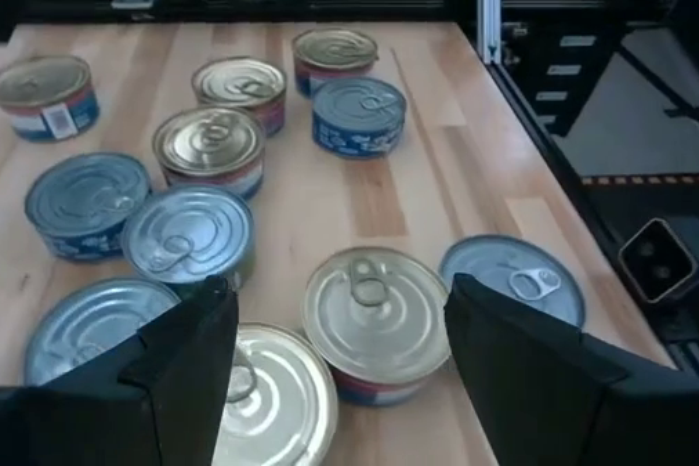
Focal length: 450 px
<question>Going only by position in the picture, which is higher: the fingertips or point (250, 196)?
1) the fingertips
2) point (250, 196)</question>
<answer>2</answer>
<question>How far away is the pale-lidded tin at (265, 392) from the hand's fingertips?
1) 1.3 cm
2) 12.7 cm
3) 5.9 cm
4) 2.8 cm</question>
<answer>2</answer>
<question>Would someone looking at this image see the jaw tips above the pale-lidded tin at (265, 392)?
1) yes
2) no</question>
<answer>1</answer>
